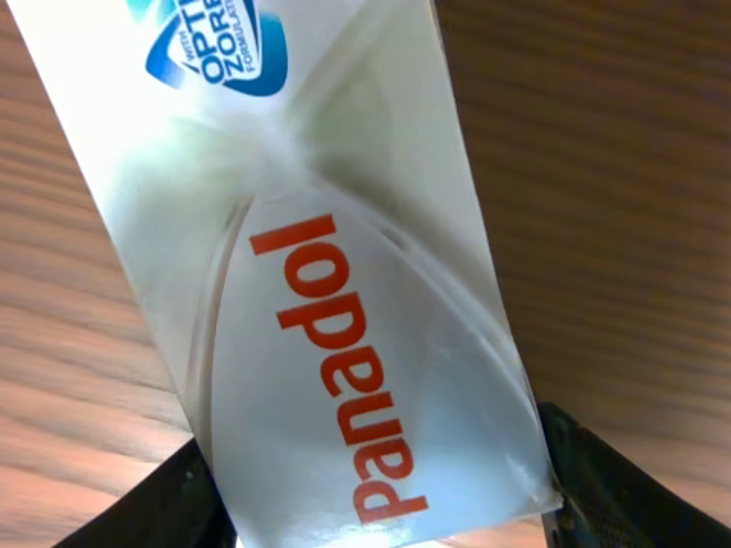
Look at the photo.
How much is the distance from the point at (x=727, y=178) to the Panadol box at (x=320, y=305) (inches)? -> 3.0
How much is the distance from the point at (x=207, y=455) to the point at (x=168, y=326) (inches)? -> 0.8
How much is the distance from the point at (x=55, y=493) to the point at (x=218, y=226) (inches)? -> 3.0
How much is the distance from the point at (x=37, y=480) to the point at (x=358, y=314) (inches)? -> 3.2
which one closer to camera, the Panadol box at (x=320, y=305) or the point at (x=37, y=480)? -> Panadol box at (x=320, y=305)
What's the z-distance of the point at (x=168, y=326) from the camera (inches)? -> 2.7
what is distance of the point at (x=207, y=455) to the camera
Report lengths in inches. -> 2.8
